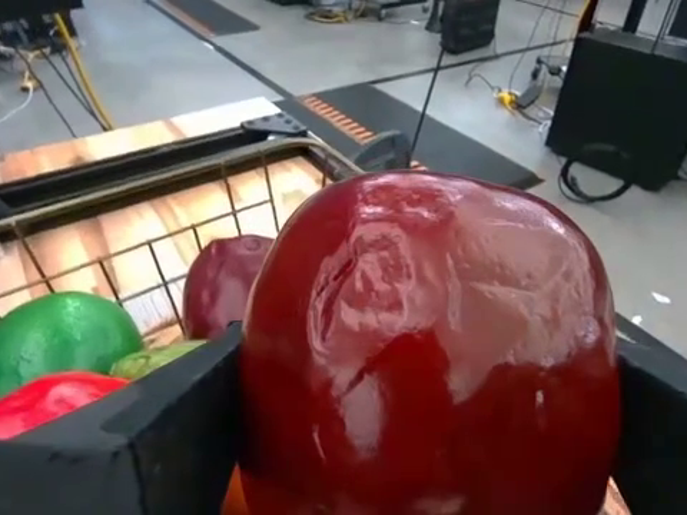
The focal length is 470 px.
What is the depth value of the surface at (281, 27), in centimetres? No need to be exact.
Close to 389 centimetres.
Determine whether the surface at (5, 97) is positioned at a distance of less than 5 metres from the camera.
Yes
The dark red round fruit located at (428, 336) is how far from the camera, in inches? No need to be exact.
3 inches from the camera.
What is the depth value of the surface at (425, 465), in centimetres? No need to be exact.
Roughly 7 centimetres.
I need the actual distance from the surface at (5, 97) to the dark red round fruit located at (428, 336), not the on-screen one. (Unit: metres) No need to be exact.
The distance is about 3.43 metres.
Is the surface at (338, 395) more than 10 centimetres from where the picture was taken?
No
